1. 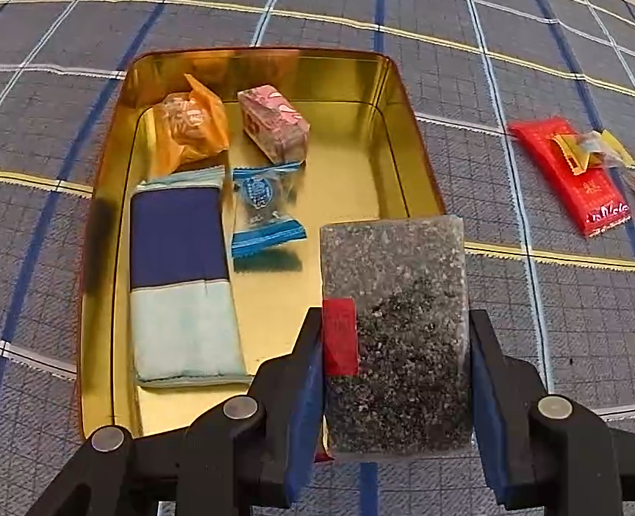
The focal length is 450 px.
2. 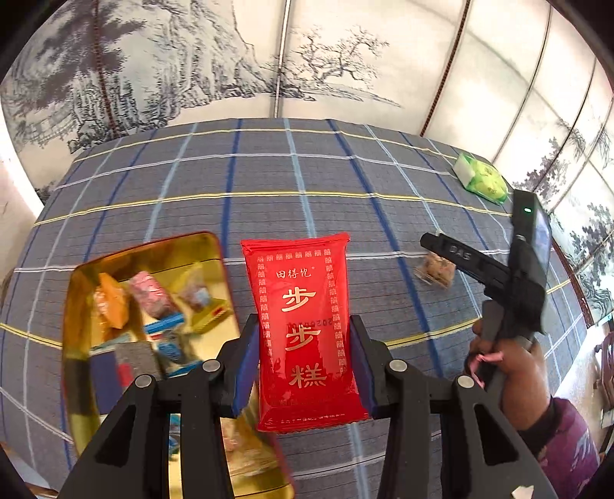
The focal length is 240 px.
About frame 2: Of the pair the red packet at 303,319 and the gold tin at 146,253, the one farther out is the gold tin.
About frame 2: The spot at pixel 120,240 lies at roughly 9.5 inches from the camera.
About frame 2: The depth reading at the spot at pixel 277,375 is 4.0 inches.
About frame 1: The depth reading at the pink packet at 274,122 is 10.2 inches.
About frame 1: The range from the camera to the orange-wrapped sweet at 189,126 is 10.0 inches.
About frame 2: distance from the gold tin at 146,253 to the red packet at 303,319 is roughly 7.1 inches
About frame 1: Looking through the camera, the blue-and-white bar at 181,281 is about 8.9 inches away.
